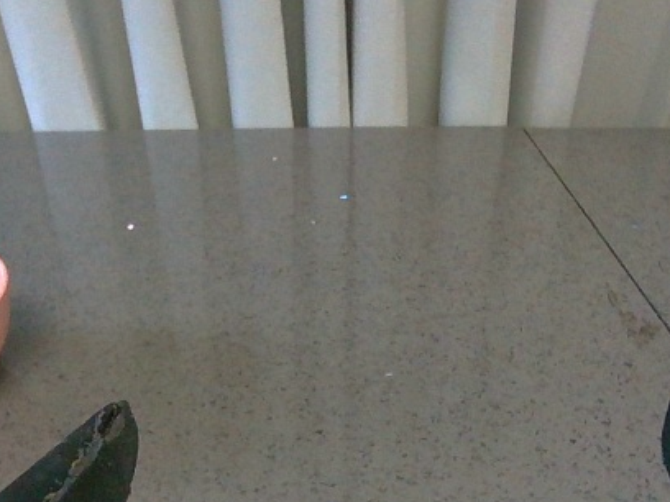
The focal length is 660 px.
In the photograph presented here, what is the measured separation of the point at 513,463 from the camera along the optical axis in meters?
0.300

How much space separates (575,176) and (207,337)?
0.380m

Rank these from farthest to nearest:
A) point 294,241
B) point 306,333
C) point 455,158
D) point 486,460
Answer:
point 455,158, point 294,241, point 306,333, point 486,460

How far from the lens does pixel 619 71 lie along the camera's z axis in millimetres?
723

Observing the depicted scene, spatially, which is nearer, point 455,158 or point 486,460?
point 486,460

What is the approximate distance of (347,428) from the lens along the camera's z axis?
0.321 meters

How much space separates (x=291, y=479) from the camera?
0.962 ft

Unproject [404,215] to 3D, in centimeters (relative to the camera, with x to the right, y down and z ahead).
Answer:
(5.6, -2.8, 53.0)

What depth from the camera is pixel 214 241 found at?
0.496 metres

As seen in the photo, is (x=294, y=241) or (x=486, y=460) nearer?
(x=486, y=460)

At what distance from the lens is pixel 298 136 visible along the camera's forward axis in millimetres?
690

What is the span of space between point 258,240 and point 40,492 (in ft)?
1.386

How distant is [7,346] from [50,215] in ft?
0.606

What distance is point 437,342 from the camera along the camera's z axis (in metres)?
0.383

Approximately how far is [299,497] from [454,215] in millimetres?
302

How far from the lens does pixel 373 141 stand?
67.5cm

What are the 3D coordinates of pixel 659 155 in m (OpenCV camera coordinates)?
(0.318, -0.094, 0.644)

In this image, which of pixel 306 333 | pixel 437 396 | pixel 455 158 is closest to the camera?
pixel 437 396

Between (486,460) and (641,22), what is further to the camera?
(641,22)

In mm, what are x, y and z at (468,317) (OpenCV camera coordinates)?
(83, 41, 405)

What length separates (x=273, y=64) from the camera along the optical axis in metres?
0.698

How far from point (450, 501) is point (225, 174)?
402 mm

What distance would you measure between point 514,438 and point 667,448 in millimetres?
225
